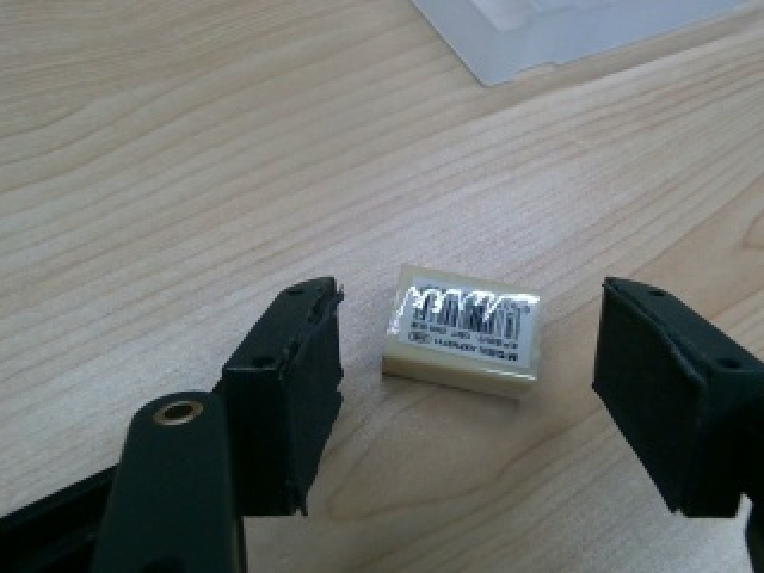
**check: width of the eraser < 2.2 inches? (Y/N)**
Y

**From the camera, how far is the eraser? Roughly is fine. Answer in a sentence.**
From the viewpoint of this photo, the eraser is 4 inches away.

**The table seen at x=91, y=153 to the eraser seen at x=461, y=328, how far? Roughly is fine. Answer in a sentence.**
The real-world distance between the table and the eraser is approximately 4 inches.

